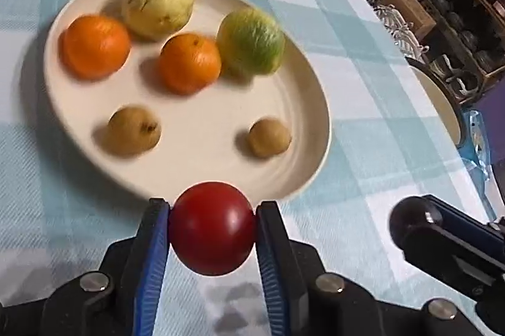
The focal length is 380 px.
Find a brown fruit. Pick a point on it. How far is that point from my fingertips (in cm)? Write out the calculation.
Where the fingertips would meet: pixel (212, 211), depth ≈ 13.1 cm
Brown fruit: pixel (132, 134), depth ≈ 19.3 cm
Forward = object depth - fingertip depth = 19.3 - 13.1 = 6.2 cm
Right of the fingertips ≈ -4.2 cm
Down from the fingertips ≈ -2.4 cm
Distance = sqrt(forward^2 + right^2 + down^2) = sqrt(6.2^2 + (-4.2)^2 + (-2.4)^2) = 7.9 cm
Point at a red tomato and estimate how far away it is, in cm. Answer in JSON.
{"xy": [210, 222], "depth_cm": 11.4}
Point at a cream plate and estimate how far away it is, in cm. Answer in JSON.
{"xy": [203, 128], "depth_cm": 24.4}
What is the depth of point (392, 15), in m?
1.413
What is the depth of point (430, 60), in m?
1.512
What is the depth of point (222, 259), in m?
0.114
